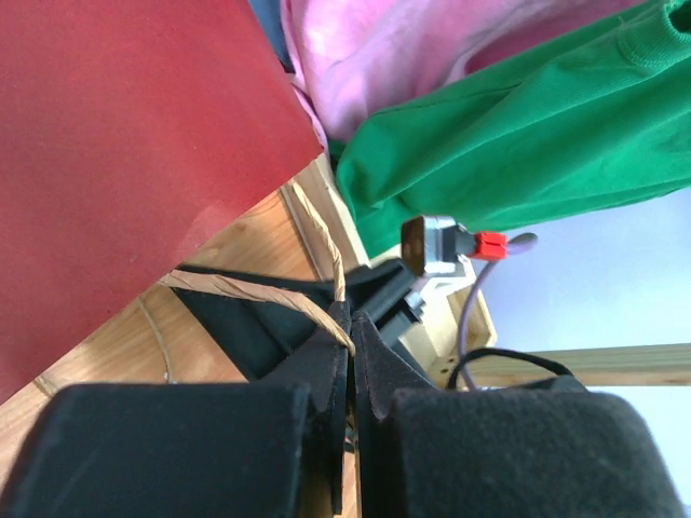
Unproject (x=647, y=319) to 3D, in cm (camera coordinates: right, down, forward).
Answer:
(37.9, 7.3, 53.5)

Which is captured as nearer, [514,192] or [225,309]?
[225,309]

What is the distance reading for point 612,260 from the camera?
527 mm

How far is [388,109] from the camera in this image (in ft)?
1.116

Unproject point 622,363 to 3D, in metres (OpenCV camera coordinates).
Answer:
(0.262, 0.097, 0.405)

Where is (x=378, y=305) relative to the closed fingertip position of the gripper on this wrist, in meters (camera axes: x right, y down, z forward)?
(0.014, 0.003, 0.064)

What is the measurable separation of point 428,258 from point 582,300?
41.9cm

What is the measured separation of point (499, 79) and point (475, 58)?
0.593ft

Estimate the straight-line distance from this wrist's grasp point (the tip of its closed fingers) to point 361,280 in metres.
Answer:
0.068

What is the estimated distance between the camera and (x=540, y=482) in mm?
30

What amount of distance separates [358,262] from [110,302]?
0.962 ft

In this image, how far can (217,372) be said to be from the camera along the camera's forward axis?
0.312 metres

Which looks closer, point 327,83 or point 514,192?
point 327,83

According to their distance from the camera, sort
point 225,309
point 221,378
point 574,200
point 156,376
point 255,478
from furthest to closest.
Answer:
point 574,200
point 221,378
point 156,376
point 225,309
point 255,478

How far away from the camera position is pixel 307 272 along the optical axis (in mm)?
406

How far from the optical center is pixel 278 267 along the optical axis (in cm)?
37.8

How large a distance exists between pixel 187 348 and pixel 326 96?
226 millimetres

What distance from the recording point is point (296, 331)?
0.717ft

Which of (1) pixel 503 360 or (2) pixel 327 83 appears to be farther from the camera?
(1) pixel 503 360

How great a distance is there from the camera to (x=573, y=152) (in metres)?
0.343

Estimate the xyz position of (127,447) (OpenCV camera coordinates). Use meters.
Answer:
(-0.017, 0.014, 0.031)

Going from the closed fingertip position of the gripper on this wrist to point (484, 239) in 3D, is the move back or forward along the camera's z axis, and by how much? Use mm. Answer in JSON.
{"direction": "forward", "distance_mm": 106}

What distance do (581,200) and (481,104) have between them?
201 mm

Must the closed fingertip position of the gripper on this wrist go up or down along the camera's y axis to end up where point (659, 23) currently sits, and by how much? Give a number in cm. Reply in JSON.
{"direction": "up", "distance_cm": 13.5}

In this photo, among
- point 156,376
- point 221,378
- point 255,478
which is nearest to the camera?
point 255,478

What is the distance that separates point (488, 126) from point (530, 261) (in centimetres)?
34.7

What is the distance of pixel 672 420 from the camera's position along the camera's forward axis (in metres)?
0.517
